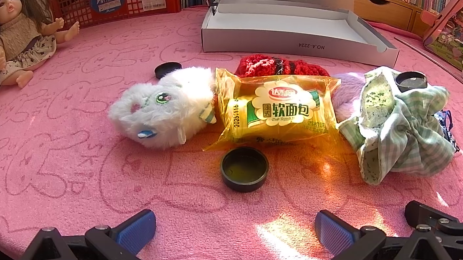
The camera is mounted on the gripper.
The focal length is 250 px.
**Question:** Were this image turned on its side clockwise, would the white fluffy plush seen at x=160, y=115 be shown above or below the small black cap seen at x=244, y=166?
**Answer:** Above

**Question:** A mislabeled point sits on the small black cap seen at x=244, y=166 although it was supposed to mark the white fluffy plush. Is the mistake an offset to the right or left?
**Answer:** Right

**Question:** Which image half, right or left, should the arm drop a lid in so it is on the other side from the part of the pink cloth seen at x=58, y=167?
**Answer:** Right

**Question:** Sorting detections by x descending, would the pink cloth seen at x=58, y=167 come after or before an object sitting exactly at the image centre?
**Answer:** After

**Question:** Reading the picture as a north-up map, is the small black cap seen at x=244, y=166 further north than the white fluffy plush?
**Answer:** No

